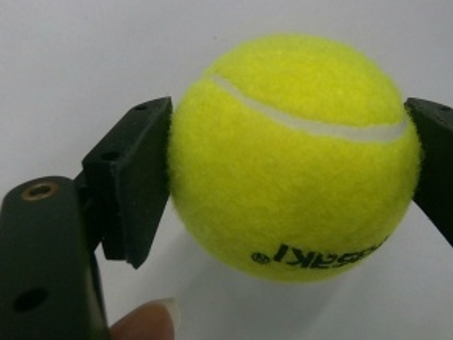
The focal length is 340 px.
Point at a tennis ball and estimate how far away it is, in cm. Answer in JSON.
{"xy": [294, 140], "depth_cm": 7.8}
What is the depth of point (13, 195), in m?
0.072
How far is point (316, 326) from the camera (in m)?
0.148
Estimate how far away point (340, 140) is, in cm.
7.9
